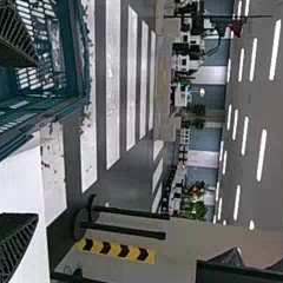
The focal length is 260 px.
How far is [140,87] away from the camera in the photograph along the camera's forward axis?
16.109 feet

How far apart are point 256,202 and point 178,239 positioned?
4.29 meters

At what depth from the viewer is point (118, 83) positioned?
11.631ft

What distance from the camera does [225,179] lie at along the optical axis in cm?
1150.1

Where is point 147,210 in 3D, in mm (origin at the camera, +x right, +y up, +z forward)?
(164, -1802, 6685)

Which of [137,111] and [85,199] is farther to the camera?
[137,111]

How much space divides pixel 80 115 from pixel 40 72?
2.06m

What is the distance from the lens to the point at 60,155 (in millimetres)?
2148

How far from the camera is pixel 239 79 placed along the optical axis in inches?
401.27

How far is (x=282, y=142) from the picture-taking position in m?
4.84

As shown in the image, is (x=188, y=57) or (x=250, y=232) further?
(x=188, y=57)

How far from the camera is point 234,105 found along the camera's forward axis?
11.05 meters

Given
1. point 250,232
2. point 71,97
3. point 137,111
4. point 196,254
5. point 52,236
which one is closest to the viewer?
point 71,97

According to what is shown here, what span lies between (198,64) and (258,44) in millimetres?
2558

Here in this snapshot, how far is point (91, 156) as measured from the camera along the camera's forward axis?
2.81m

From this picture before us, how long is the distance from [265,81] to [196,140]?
8.25m

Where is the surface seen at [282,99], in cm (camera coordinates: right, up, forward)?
(274.1, 81.7, 502.6)

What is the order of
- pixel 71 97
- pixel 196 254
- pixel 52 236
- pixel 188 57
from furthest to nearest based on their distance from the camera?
pixel 188 57 > pixel 196 254 > pixel 52 236 > pixel 71 97

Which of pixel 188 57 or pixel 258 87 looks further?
pixel 188 57

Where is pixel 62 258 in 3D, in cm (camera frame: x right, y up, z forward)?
(-72.3, -106.7, 229.4)

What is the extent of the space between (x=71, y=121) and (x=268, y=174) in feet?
15.61

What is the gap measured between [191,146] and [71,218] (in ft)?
41.33

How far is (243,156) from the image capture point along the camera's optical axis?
27.349 feet
